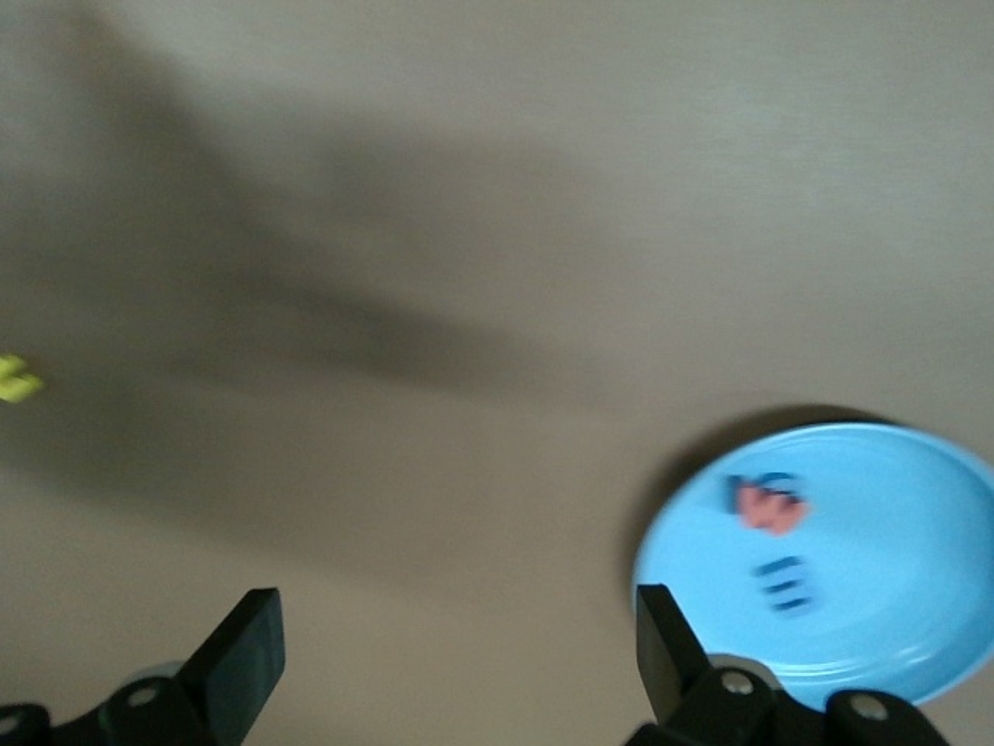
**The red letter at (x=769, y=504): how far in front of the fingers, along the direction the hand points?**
14.5cm in the pointing direction.

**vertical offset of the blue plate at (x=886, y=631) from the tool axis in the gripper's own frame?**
In the gripper frame, the vertical correction needed to align with the blue plate at (x=886, y=631) is 10.9cm down.

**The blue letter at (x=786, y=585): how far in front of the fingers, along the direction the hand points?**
16.6cm in the pointing direction.

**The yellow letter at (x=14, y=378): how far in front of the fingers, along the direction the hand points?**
20.0cm in the pointing direction.

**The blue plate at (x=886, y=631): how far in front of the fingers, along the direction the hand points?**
16.7cm in the pointing direction.

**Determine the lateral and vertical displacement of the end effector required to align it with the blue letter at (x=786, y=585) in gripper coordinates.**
To center the blue letter at (x=786, y=585) on the tool axis, the gripper moves 17.5cm to the right and 7.9cm down.

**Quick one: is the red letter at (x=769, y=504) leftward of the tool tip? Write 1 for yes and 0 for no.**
0

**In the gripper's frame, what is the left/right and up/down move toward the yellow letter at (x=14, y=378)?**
It's 27.8cm to the left and 3.5cm up in the gripper's frame.

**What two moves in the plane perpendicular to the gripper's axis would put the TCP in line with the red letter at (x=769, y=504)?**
The alignment correction needed for the red letter at (x=769, y=504) in the tool frame is 15.3cm to the right and 2.5cm down.

